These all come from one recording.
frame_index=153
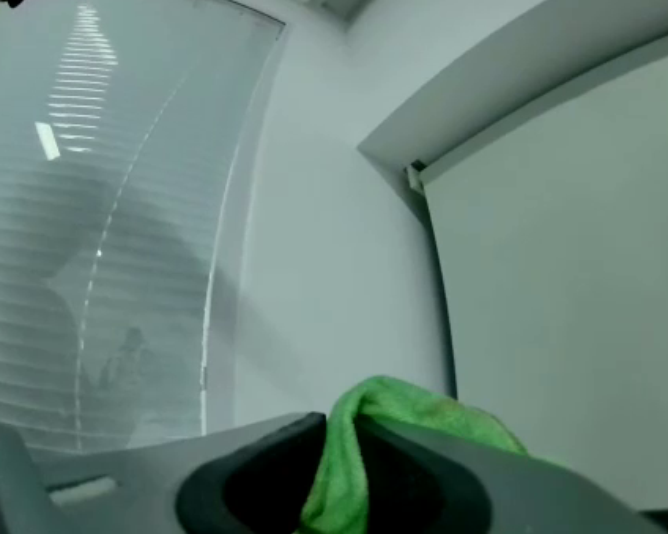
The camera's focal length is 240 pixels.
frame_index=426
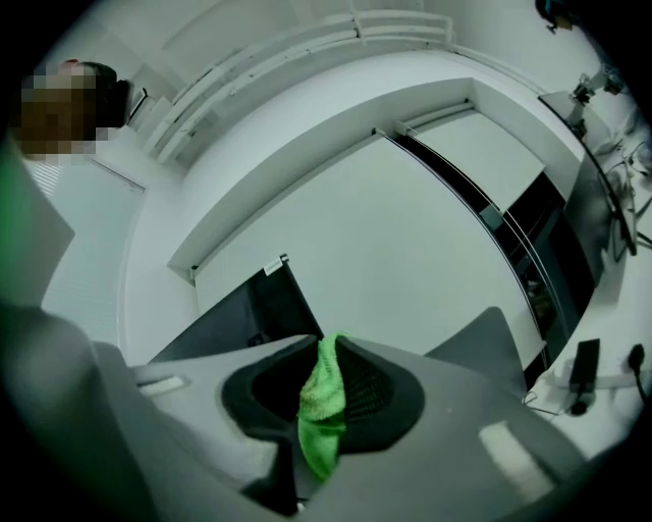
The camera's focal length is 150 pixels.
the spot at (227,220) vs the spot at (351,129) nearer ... the spot at (351,129)
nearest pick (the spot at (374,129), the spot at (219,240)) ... the spot at (374,129)
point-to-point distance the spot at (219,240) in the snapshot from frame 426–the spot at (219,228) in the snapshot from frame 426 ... 8.3 cm
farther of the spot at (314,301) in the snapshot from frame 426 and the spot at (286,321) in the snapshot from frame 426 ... the spot at (314,301) in the snapshot from frame 426
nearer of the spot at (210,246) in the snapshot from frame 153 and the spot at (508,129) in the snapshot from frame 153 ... the spot at (210,246) in the snapshot from frame 153
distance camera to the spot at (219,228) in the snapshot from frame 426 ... 69.0 cm
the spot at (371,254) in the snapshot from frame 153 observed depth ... 47.3 cm
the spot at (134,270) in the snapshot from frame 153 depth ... 25.4 cm
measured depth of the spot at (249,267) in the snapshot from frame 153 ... 32.2 cm
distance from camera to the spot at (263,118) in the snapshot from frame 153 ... 43.8 cm
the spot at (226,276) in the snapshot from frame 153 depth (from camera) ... 30.2 cm
